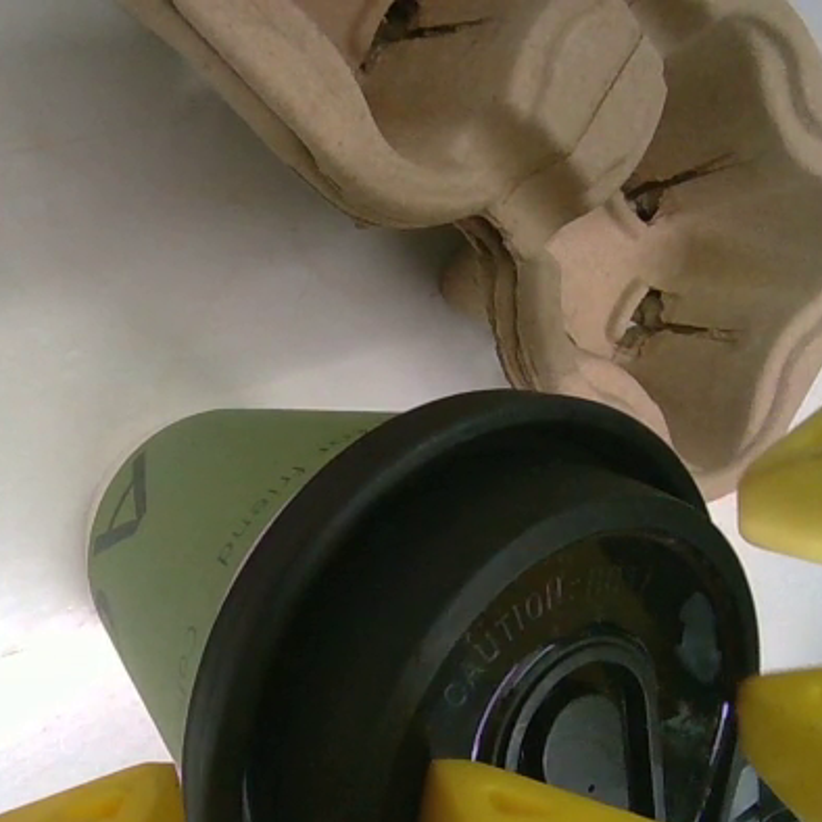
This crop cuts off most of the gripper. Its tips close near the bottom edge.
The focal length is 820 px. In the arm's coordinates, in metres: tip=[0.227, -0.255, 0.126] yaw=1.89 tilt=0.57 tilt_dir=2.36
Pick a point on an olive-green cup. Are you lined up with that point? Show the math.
Olive-green cup: pixel (213, 533)
Going straight down, the gripper lands at: (302, 805)
Offset right in the picture ≈ 0.007 m (measured parallel to the ground, though from here the point appears left of the landing spot)
Offset up in the picture ≈ 0.023 m
Picture right, in the arm's axes = (cos(yaw), sin(yaw)) = (cos(1.89), sin(1.89)) = (-0.314, 0.949)
Picture up, in the arm's axes = (-sin(yaw), cos(yaw)) = (-0.949, -0.314)
Move = offset right · picture right + offset up · picture up = 0.007 · (-0.314, 0.949) + 0.023 · (-0.949, -0.314) = (-0.024, -0.001) m
Goal = tip + move = (0.227, -0.255) + (-0.024, -0.001) = (0.203, -0.256) m
Distance to move = √((-0.024)² + (-0.001)²) = 0.024 m
Lined up (within 0.02 m)? 0.024 ≥ 0.02, so no
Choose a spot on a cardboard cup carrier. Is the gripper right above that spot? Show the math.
Cardboard cup carrier: pixel (560, 128)
Going straight down, the gripper lands at: (302, 805)
Offset right in the picture ≈ 0.091 m
Offset up in the picture ≈ 0.092 m
Picture right, in the arm's axes = (cos(yaw), sin(yaw)) = (cos(1.89), sin(1.89)) = (-0.314, 0.949)
Picture up, in the arm's axes = (-sin(yaw), cos(yaw)) = (-0.949, -0.314)
Move = offset right · picture right + offset up · picture up = 0.091 · (-0.314, 0.949) + 0.092 · (-0.949, -0.314) = (-0.116, 0.057) m
Goal = tip + move = (0.227, -0.255) + (-0.116, 0.057) = (0.111, -0.198) m
Distance to move = √((-0.116)² + 0.057²) = 0.129 m
Lined up (within 0.02 m)? 0.129 ≥ 0.02, so no
